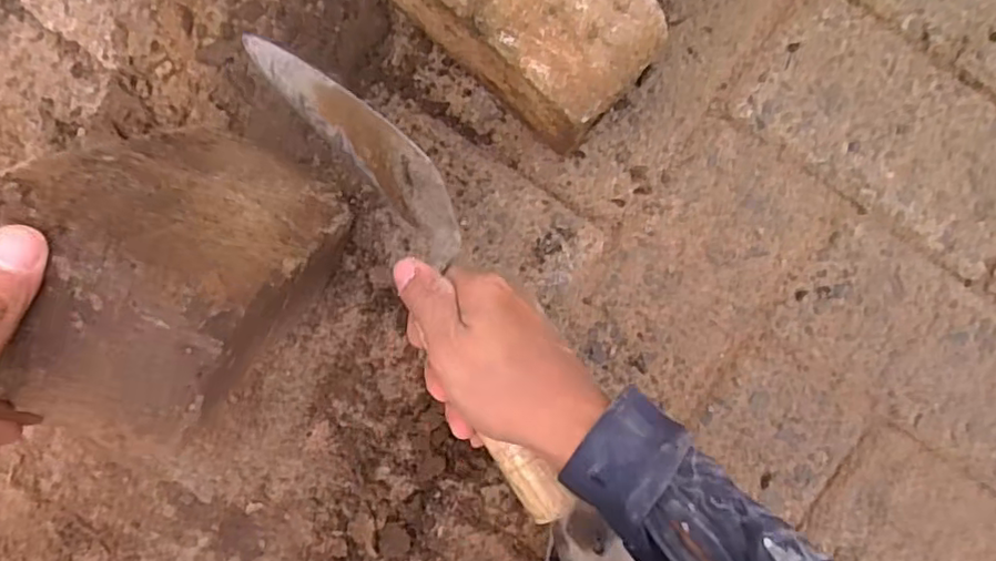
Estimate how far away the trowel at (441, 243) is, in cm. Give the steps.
Endpoints: (259, 36), (555, 520)
Actual size ≈ 29.9 cm
Size in the image = sqrt((555 - 259)^2 + (520 - 36)^2) = 567 px
Focal length ≈ 670 px
Depth = focal length * actual size / size in the image = 670 * 29.9 / 567 = 35.3 cm
